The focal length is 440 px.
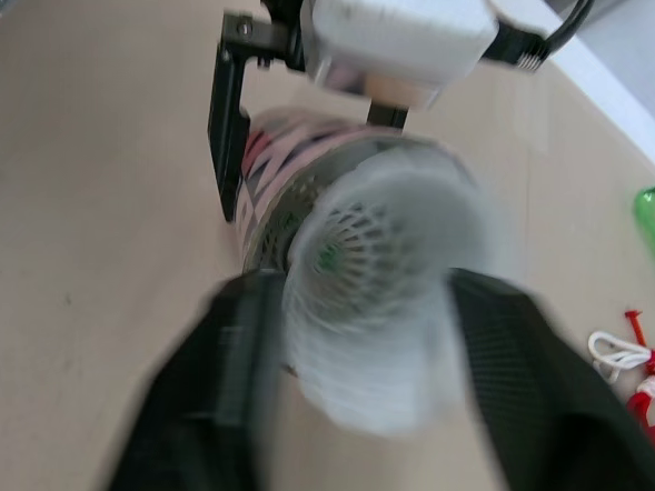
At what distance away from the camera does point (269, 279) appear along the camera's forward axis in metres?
0.090

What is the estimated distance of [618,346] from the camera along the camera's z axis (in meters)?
0.418

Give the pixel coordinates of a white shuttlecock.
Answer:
[385,293]

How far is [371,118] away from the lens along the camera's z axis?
0.640ft

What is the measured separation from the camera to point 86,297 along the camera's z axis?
199 millimetres

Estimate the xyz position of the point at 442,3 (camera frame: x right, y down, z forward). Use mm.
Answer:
(29, -62, 111)

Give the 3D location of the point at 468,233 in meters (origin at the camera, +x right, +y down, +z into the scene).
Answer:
(0.041, -0.003, 0.128)

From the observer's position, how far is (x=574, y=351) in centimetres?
7.0

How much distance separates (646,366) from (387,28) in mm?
465

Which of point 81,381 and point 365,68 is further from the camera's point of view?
point 81,381

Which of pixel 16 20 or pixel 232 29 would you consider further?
pixel 16 20

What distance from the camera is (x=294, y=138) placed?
13.9 centimetres

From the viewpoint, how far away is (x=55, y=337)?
18.8 centimetres

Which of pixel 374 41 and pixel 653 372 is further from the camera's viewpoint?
pixel 653 372

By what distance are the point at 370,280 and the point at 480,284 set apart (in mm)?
63

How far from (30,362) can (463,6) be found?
20.5cm

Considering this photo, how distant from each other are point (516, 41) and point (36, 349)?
0.217 metres

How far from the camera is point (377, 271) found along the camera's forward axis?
149mm
